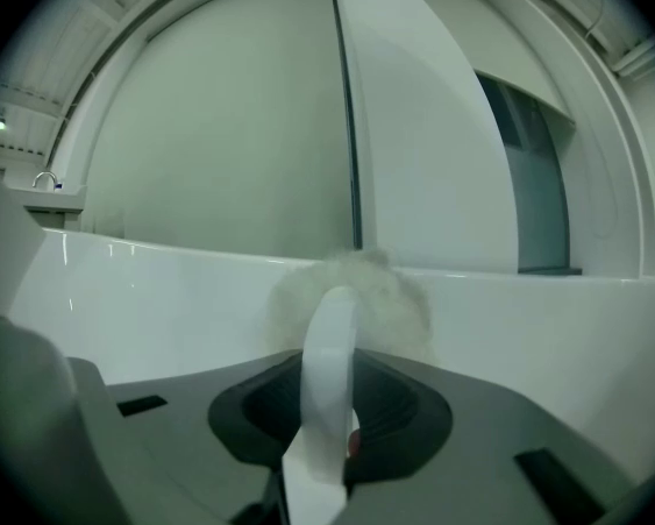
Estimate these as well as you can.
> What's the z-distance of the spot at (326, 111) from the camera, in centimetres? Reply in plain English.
Looking through the camera, the spot at (326, 111) is about 34.0 centimetres away.
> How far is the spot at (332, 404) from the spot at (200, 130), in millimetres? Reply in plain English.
The vector from the spot at (332, 404) to the spot at (200, 130) has a length of 630 millimetres.
